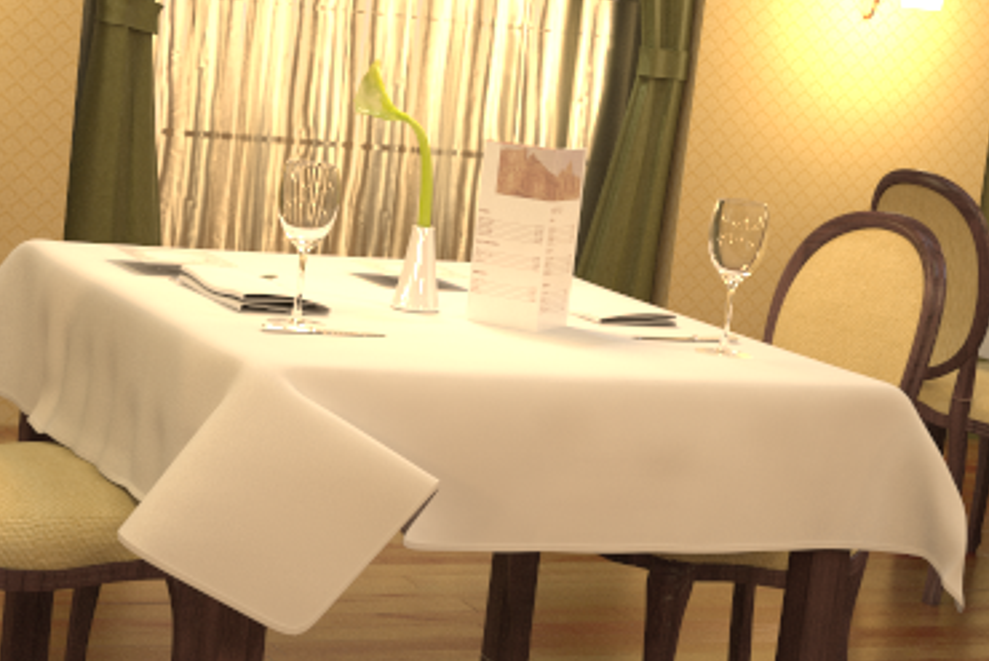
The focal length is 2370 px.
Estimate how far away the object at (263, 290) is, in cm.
355.8
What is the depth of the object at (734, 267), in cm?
351.5
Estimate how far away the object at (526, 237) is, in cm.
355.9
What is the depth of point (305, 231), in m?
3.312
